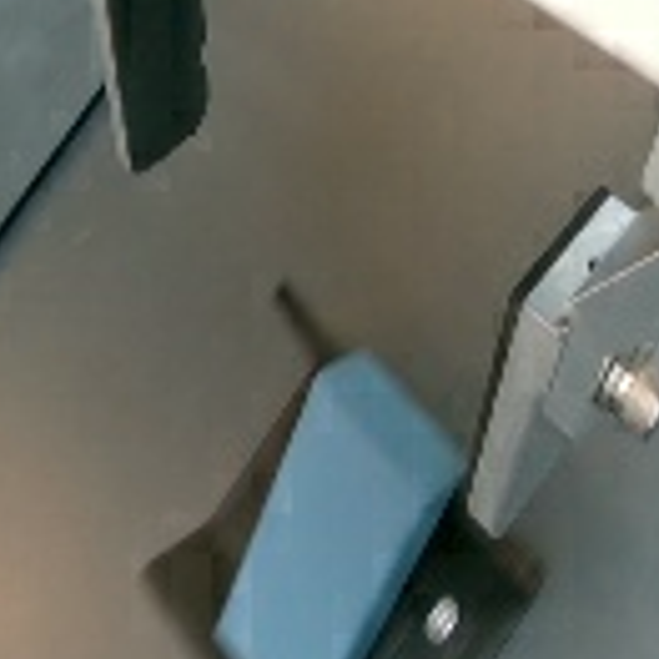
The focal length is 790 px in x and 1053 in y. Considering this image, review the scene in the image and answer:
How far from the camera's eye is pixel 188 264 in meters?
0.385

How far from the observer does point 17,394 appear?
1.272 ft

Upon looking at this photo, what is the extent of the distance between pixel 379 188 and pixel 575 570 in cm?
15.4

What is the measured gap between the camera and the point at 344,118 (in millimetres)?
386

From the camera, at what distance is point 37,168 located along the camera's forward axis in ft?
1.338

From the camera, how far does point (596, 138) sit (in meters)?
0.358

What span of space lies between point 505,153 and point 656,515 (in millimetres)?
135

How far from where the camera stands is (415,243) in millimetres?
363

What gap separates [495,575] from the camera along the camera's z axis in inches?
12.38

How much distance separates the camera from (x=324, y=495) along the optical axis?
265 millimetres

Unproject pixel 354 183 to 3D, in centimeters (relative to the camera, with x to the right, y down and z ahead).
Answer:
(1.1, -5.1, 37.7)

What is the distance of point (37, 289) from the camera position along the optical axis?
0.400 meters

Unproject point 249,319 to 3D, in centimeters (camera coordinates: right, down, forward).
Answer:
(-3.8, -0.3, 37.1)

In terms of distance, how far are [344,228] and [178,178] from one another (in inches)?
3.50

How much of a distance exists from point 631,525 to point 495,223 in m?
0.113

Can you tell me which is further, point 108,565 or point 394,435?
point 108,565

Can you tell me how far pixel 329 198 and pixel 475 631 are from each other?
0.534 ft

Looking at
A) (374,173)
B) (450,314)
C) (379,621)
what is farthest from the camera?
(374,173)

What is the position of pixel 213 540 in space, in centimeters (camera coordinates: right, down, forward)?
(-5.1, 7.0, 33.8)

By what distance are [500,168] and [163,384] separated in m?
0.172

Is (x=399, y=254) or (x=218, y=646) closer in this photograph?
(x=218, y=646)

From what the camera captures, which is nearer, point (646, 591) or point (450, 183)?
point (646, 591)

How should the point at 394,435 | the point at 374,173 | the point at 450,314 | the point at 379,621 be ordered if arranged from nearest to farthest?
the point at 394,435
the point at 379,621
the point at 450,314
the point at 374,173
